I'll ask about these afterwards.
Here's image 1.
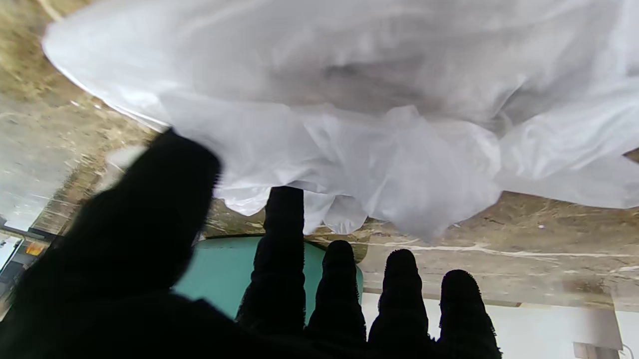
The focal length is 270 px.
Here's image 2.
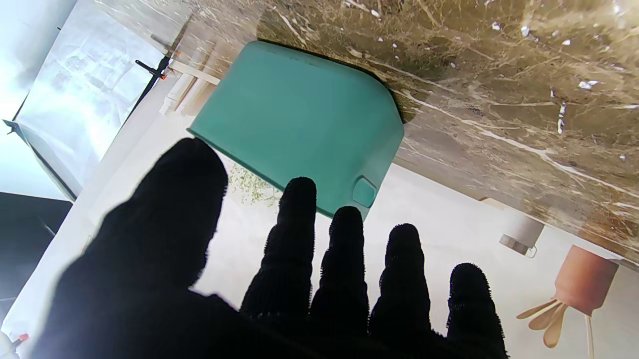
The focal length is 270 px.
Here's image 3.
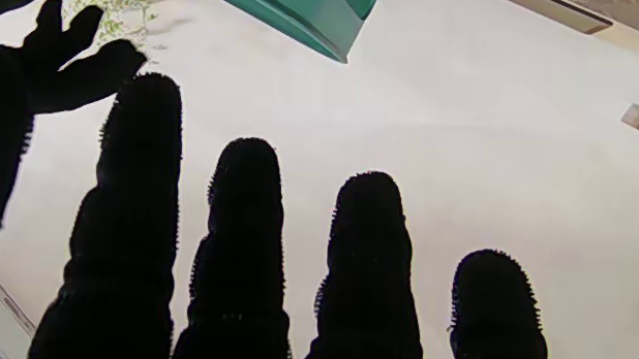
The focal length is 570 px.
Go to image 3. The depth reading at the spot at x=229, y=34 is 0.67 m.
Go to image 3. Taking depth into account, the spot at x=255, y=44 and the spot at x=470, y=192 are 0.28 m apart.
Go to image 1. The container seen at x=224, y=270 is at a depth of 0.29 m.
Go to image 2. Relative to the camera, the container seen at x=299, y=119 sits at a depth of 0.28 m.
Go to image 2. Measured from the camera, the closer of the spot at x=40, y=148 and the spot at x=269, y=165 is the spot at x=269, y=165.
